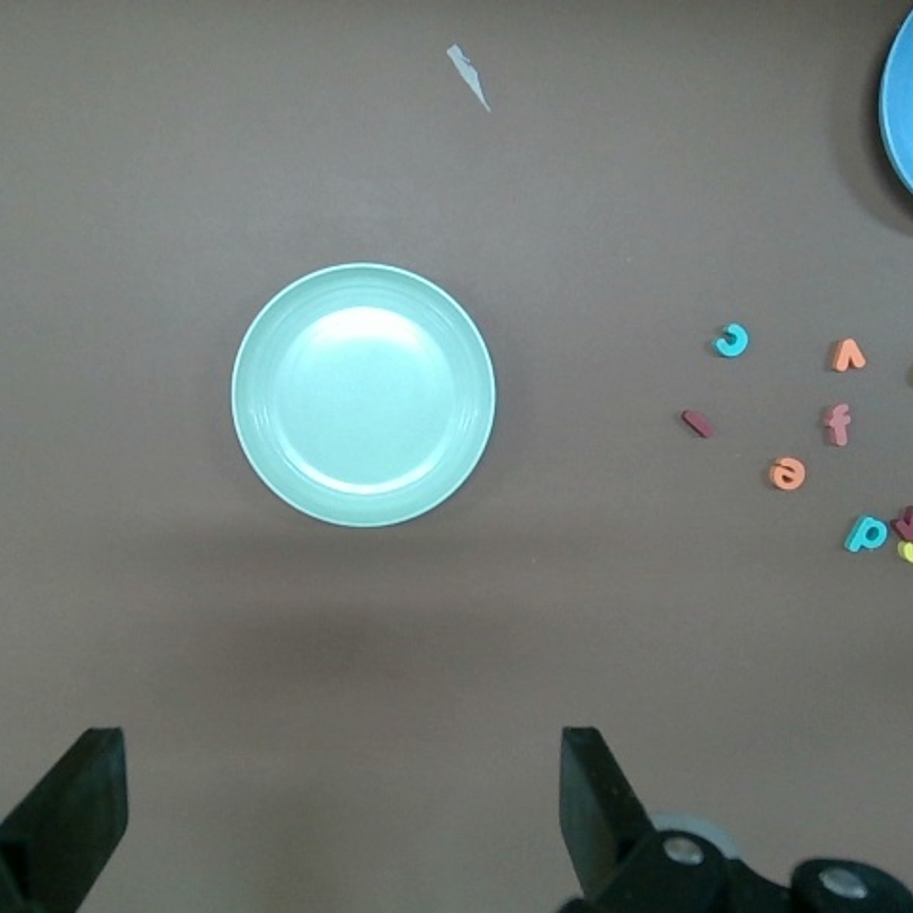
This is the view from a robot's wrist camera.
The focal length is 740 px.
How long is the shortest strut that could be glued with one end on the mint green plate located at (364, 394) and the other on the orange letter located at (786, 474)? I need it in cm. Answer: 23.3
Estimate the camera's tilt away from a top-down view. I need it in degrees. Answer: 9
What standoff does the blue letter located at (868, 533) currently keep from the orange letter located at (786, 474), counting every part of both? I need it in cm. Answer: 5.9
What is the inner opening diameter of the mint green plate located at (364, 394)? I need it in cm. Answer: 18.5
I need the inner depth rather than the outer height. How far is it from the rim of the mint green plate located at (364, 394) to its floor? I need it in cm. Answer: 1.8
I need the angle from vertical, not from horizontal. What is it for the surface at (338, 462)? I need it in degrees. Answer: 89
